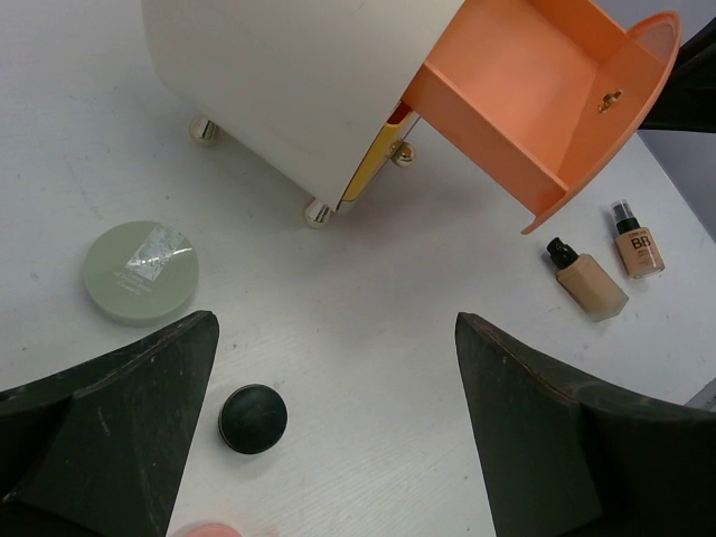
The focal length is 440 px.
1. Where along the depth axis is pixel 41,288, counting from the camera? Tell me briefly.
Pixel 41,288 is at a depth of 30.9cm.
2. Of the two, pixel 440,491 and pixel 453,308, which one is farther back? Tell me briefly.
Ranking pixel 440,491 and pixel 453,308 by depth, the farther comes out as pixel 453,308.
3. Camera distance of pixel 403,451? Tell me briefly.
From the lens, pixel 403,451 is about 35.5cm away.
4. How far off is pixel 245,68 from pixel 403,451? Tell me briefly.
Measured point to point, pixel 403,451 and pixel 245,68 are 30.2cm apart.
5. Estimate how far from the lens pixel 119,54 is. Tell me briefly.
In camera coordinates, pixel 119,54 has a depth of 40.2cm.
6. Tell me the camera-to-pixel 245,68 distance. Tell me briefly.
Pixel 245,68 appears at a camera distance of 26.0cm.
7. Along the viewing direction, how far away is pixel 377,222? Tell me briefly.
In camera coordinates, pixel 377,222 has a depth of 43.2cm.
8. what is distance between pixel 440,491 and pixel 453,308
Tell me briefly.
Pixel 453,308 lies at a distance from pixel 440,491 of about 16.2cm.
